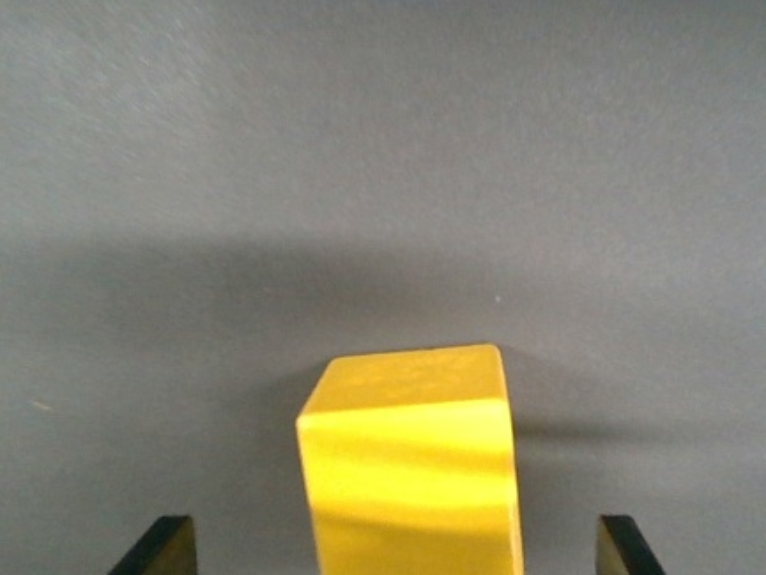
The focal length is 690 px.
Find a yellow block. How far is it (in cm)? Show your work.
Position in the image: (405, 432)
Edges: (307, 484), (513, 465)
Apparent size = sqrt((513 - 307)^2 + (484 - 465)^2) = 207 px
Real size ≈ 4.7 cm
Distance = focal length * real size / apparent size = 690 * 4.7 / 207 = 15.7 cm
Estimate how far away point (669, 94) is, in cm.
18.3
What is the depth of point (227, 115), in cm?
18.7
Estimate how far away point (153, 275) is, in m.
0.196
